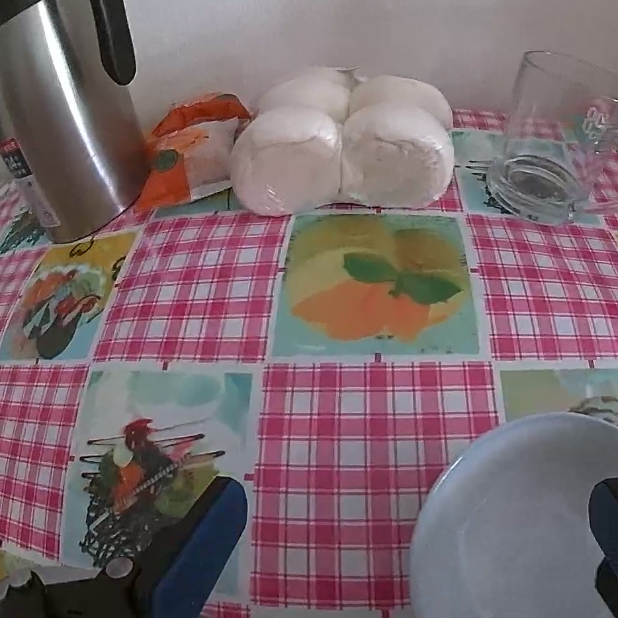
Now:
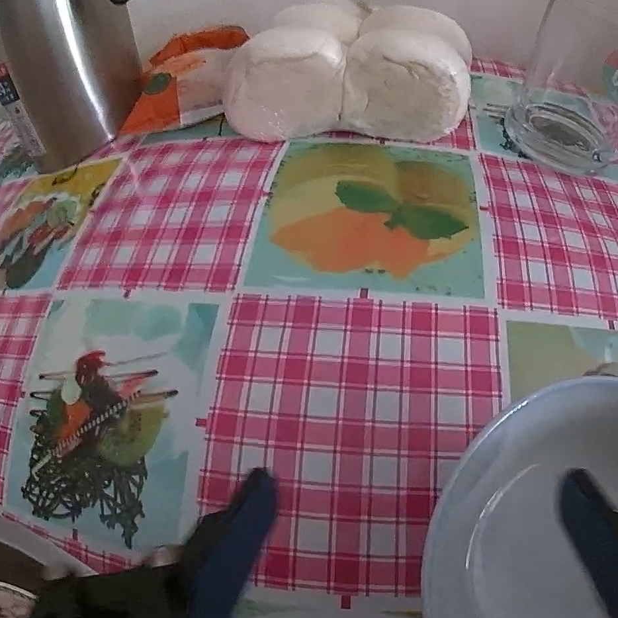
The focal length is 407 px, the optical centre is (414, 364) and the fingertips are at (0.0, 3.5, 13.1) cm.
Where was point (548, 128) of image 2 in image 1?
[526, 182]
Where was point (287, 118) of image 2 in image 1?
[292, 196]
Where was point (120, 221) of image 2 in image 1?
[148, 297]
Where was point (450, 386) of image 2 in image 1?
[456, 432]
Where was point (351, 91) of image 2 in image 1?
[348, 168]
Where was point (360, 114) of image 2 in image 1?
[357, 188]
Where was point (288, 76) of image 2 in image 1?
[291, 158]
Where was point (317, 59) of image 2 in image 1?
[317, 141]
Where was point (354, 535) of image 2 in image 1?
[388, 560]
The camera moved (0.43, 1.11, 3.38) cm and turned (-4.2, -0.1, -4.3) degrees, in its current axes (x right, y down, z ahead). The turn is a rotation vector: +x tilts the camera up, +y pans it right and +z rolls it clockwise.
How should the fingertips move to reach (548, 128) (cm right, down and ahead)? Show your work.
In image 1: (526, 182)
Lens distortion: too large to triangulate
Depth: about 23.0 cm
Right of the camera: about 9.0 cm
Down from the camera: about -15.9 cm
From the fingertips = (right, down, depth) - fingertips = (9.0, -15.9, 23.0) - (0.0, 3.5, 13.1) = (9.0, -19.4, 9.9) cm
Between the fingers? no
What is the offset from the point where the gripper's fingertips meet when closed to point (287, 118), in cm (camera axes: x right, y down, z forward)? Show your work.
In image 1: (292, 196)
Lens distortion: too large to triangulate
Depth: about 20.2 cm
Right of the camera: about -7.6 cm
Down from the camera: about -14.7 cm
From the fingertips = (right, down, depth) - fingertips = (-7.6, -14.7, 20.2) - (0.0, 3.5, 13.1) = (-7.6, -18.2, 7.1) cm
Between the fingers? no
